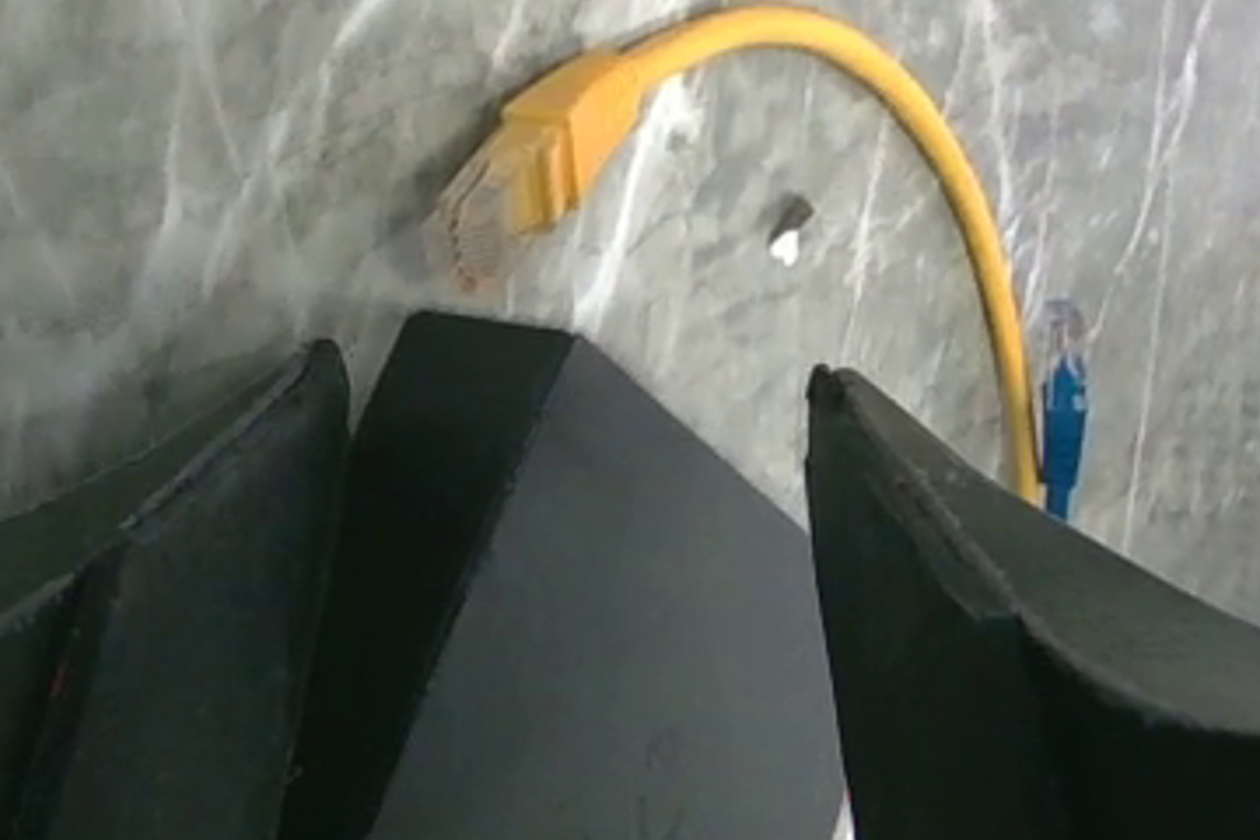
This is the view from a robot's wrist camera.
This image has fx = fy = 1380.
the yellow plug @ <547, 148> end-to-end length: 4 centimeters
